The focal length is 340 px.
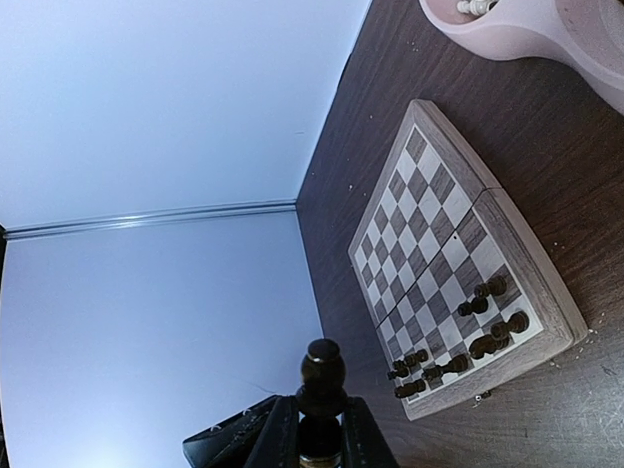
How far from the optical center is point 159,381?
0.734m

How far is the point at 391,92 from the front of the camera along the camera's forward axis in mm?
420

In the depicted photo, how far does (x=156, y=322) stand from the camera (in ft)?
2.616

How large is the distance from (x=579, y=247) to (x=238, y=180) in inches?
30.99

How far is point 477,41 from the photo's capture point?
0.716ft

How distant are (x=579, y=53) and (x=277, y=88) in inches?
21.85

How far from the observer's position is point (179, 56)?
19.37 inches

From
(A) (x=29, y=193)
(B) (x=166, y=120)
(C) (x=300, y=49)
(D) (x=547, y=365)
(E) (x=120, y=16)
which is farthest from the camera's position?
(A) (x=29, y=193)

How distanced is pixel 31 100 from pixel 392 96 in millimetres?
653

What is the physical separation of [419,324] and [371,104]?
1.051 ft

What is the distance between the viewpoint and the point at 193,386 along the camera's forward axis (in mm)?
751

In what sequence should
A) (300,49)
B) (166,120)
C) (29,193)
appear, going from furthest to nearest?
(29,193), (166,120), (300,49)

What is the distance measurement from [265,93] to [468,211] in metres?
0.476

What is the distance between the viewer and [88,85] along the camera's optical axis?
19.12 inches

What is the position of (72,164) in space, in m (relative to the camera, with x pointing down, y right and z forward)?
(-0.163, -0.567, 0.652)

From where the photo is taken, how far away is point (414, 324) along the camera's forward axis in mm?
379

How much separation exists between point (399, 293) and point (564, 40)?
332 mm

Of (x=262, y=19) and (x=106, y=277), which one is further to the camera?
(x=106, y=277)

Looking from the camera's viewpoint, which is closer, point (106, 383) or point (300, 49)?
point (300, 49)

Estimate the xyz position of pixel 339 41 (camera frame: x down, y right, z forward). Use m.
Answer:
(-0.337, 0.048, 0.528)

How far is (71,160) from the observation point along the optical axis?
63.9 cm

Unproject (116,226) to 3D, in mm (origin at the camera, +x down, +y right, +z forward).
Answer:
(-21, -572, 880)
